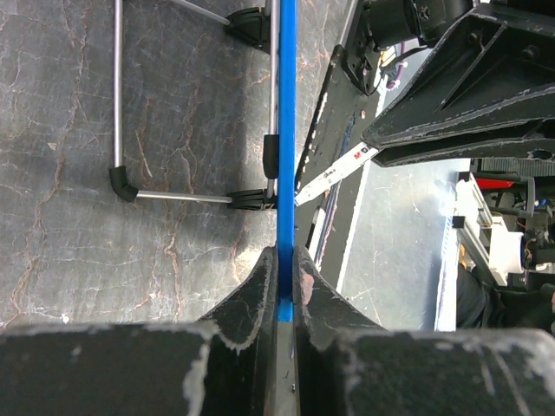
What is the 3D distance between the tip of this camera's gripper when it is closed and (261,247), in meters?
0.215

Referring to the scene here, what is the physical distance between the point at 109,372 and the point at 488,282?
120.2cm

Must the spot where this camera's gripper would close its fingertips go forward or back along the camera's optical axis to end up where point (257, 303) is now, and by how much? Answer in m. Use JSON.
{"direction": "back", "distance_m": 0.058}

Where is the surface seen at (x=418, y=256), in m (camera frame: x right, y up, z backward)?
(0.249, -0.087, -0.653)

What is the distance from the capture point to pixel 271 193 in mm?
363

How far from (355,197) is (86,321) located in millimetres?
349

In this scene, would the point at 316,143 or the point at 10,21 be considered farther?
the point at 316,143

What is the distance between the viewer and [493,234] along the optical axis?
1.009 metres

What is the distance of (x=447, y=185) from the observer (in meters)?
0.781

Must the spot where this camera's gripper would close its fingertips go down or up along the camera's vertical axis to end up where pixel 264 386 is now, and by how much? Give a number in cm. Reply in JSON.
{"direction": "down", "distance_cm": 1.7}

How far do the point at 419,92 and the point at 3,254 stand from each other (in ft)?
0.791

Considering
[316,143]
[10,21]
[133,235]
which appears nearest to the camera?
[10,21]

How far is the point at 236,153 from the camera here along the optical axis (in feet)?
1.118

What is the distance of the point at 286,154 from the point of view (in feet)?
0.464

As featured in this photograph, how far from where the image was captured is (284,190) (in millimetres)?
141

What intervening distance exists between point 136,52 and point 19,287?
0.172 metres

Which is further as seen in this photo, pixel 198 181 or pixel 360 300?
pixel 360 300

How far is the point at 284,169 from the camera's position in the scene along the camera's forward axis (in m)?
0.141

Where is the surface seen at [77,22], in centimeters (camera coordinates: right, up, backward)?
(-12.7, 11.8, -24.1)

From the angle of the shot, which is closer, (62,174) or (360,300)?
(62,174)

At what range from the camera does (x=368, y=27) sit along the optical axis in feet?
1.646

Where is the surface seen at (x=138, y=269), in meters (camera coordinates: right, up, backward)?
(-0.099, -0.044, -0.269)

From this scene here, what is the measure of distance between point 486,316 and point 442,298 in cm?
46.3

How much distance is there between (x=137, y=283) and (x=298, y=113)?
0.245m

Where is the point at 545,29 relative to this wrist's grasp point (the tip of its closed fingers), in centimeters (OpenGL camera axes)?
(11.1, 9.6, -0.5)

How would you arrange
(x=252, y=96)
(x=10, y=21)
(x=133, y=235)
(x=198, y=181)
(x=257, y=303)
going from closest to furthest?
1. (x=257, y=303)
2. (x=10, y=21)
3. (x=133, y=235)
4. (x=198, y=181)
5. (x=252, y=96)

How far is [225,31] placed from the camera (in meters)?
0.332
